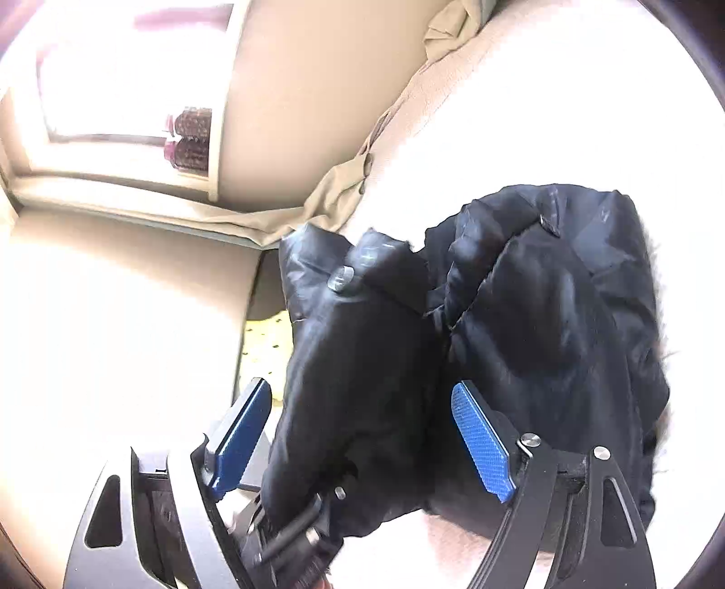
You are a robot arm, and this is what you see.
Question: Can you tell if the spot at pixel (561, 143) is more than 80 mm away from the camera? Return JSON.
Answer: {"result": true}

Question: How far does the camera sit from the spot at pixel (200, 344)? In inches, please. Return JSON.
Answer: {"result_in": 43.3}

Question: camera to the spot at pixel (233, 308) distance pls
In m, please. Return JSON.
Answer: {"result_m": 1.208}

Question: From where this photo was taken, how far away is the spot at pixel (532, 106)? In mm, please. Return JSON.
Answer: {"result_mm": 202}

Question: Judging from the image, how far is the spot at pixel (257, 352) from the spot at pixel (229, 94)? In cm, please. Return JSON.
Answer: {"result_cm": 94.3}

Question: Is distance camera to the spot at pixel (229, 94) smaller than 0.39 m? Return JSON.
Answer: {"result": false}

